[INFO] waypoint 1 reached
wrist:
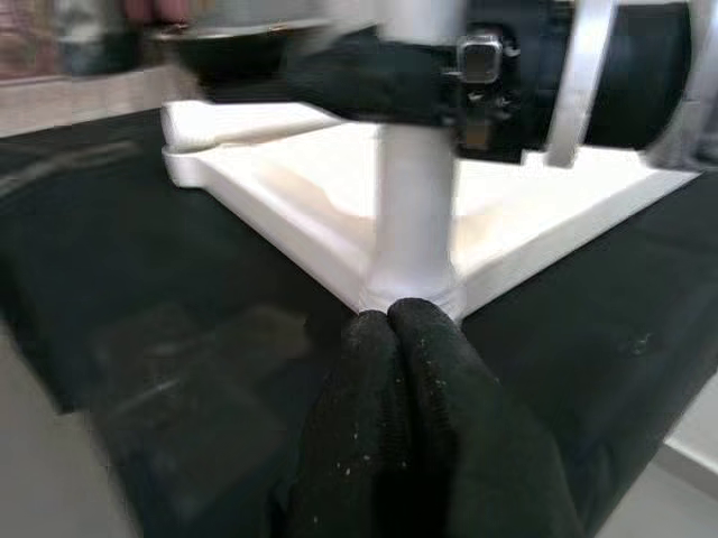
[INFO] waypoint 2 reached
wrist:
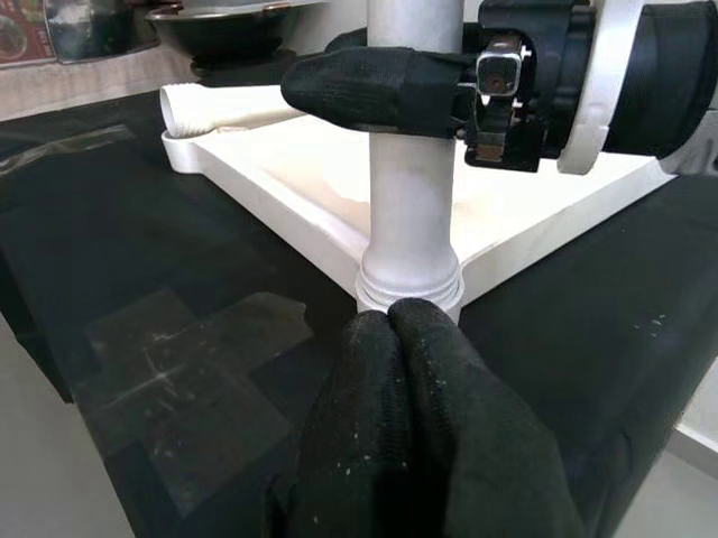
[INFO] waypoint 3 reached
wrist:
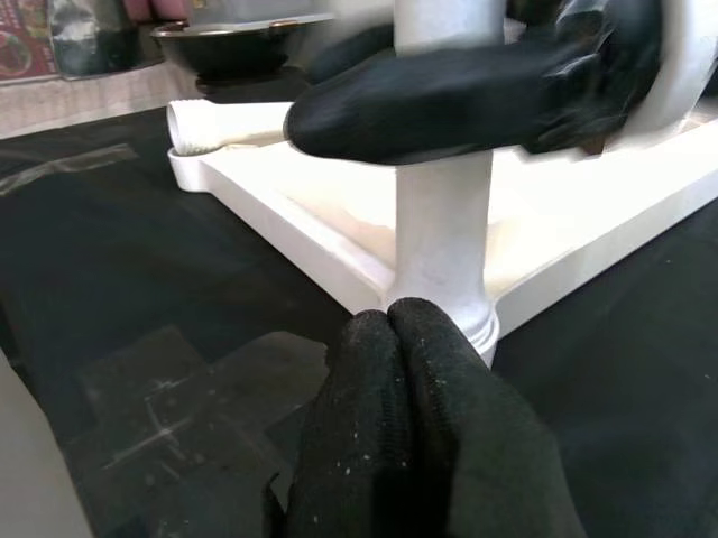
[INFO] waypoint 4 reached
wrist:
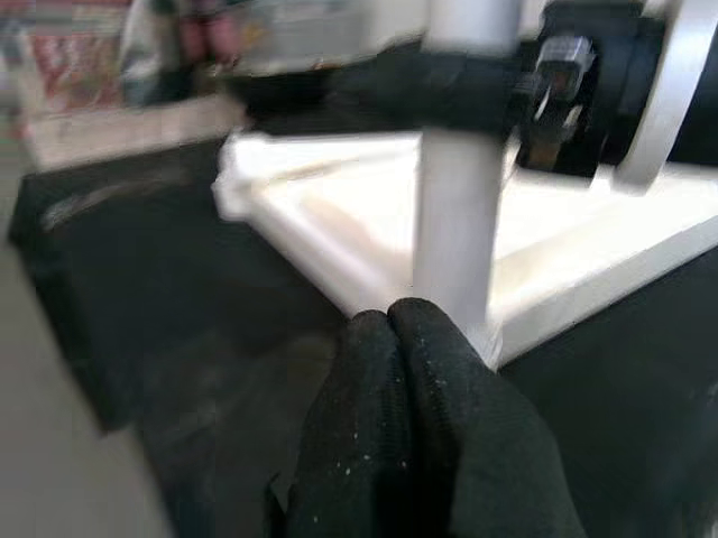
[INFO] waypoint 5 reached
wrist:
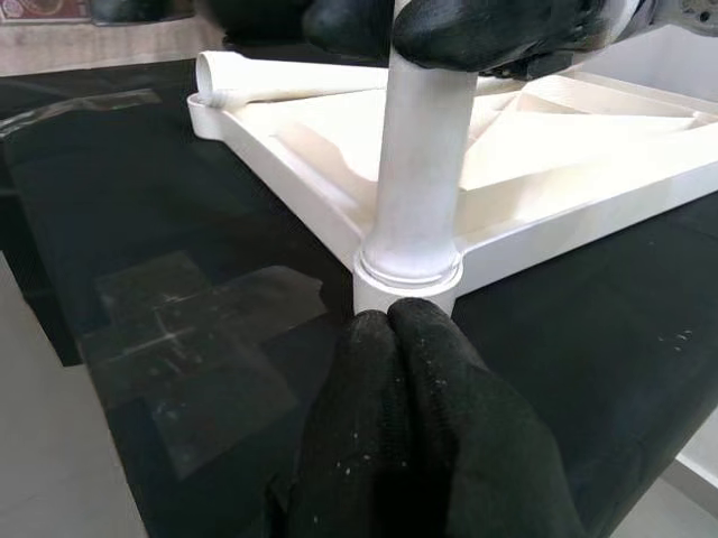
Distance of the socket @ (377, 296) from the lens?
The socket @ (377, 296) sits about 19.3cm away.
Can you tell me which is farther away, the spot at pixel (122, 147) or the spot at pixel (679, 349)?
the spot at pixel (122, 147)
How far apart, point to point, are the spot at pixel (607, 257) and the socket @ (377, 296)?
~17.0cm
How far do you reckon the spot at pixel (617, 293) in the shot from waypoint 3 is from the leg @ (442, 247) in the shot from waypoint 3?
I get 14.8cm.
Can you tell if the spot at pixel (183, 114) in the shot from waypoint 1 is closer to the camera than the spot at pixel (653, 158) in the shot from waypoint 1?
no
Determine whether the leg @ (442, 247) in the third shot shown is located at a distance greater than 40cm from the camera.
no
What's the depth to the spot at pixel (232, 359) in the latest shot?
19.6cm or so.
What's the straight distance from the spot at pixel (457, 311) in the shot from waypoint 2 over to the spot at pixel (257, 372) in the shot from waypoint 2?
I'd say 9.5cm.
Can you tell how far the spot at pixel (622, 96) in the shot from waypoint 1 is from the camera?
The spot at pixel (622, 96) in the shot from waypoint 1 sits about 12.5cm away.
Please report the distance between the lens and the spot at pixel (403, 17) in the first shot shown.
It's roughly 13.1cm from the lens.
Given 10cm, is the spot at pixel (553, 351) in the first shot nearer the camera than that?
no
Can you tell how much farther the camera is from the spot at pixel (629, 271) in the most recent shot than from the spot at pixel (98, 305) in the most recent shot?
Roughly 5.0cm farther from the camera.
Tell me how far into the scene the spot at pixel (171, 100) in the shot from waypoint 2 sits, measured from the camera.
37.0cm from the camera.
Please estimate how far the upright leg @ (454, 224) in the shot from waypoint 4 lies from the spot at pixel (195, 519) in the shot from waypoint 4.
It's about 14.6cm.
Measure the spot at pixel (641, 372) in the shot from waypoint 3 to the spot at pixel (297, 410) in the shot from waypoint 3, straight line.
About 15.3cm apart.
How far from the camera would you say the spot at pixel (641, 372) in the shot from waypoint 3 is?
Maybe 20.5cm.
